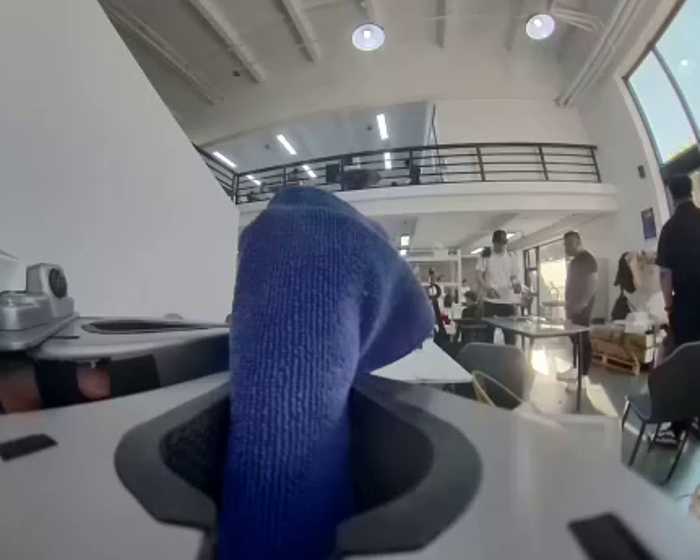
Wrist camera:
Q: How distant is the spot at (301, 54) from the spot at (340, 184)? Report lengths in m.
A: about 3.39 meters
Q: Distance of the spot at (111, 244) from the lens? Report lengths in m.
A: about 1.21 meters
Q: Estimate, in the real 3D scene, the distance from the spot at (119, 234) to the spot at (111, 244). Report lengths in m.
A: about 0.10 meters
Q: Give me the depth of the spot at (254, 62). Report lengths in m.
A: about 4.13 meters
